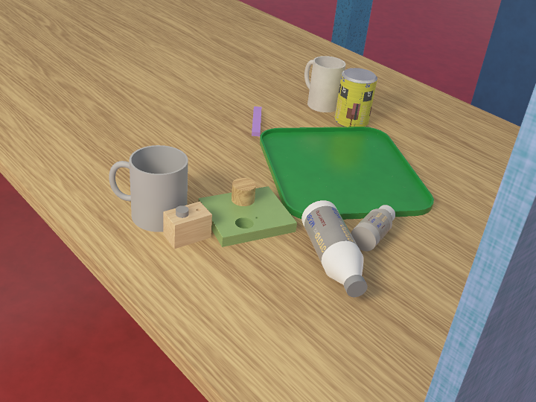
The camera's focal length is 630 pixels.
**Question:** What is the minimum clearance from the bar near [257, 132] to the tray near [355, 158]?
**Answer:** 5 mm

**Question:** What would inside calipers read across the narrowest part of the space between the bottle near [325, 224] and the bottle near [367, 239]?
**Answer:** 11 mm

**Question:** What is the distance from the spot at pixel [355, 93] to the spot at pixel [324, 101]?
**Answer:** 105 mm

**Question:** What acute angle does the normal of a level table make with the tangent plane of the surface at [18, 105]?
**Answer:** 90°

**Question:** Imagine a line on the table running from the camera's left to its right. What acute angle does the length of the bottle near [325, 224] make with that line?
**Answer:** 76°

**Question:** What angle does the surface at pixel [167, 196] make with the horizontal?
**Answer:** 90°

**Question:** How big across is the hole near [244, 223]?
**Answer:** 29 mm

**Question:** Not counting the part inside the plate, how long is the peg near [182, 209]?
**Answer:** 9 mm

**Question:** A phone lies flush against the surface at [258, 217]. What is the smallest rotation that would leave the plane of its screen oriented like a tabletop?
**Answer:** 1°

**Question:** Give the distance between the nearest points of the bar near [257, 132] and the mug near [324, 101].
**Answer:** 113 mm

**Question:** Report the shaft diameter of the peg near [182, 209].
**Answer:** 19 mm

